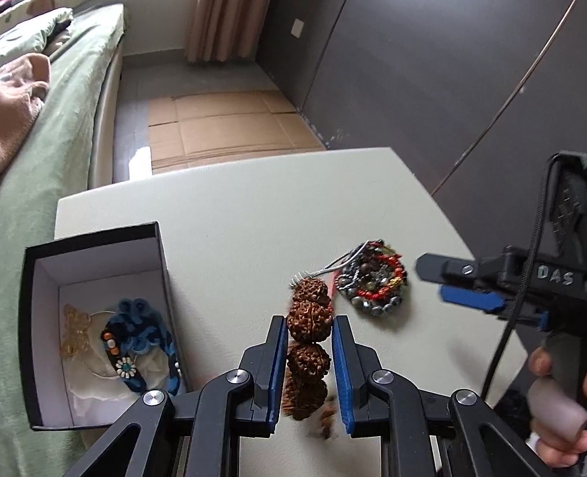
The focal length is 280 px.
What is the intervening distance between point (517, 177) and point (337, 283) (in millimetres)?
558

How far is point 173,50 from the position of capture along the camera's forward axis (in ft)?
3.991

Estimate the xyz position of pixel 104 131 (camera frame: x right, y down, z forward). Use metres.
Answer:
(-0.487, -0.280, 0.548)

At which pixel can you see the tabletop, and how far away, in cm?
[238,228], 24.3 cm

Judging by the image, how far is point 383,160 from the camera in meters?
0.361

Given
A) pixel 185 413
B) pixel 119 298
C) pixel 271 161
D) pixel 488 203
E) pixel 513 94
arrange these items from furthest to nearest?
pixel 488 203
pixel 513 94
pixel 271 161
pixel 119 298
pixel 185 413

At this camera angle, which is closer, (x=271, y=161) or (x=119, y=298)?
(x=119, y=298)

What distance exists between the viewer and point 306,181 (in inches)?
11.72

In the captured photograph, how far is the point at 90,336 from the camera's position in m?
0.143

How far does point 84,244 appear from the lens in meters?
0.142

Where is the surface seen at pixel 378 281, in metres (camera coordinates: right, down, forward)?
(0.076, 0.038, 0.237)

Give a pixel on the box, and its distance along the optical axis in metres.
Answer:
(95, 326), 0.149 metres

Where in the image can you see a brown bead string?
[309, 331]

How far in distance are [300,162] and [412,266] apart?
0.560ft

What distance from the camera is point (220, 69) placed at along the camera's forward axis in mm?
1329

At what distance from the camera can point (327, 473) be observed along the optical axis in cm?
14.2

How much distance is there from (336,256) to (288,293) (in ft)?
0.201

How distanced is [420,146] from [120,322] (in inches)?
31.40

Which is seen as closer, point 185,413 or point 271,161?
point 185,413

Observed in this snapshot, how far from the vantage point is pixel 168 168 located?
2.752 ft
